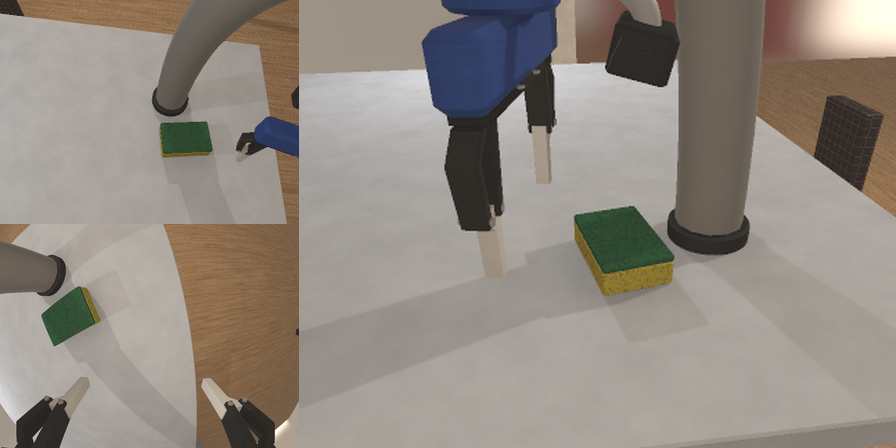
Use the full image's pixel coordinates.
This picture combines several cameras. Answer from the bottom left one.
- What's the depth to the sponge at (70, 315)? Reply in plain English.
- Measured from the camera, the sponge at (70, 315) is 187 mm away.
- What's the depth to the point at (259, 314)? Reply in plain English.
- Measured from the camera, the point at (259, 314) is 968 mm away.
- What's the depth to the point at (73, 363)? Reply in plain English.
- Measured from the camera, the point at (73, 363) is 244 mm away.
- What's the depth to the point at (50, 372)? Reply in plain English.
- Measured from the camera, the point at (50, 372) is 250 mm away.
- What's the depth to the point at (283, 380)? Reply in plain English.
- Measured from the camera, the point at (283, 380) is 1243 mm away.
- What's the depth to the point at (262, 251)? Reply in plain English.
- Measured from the camera, the point at (262, 251) is 789 mm away.
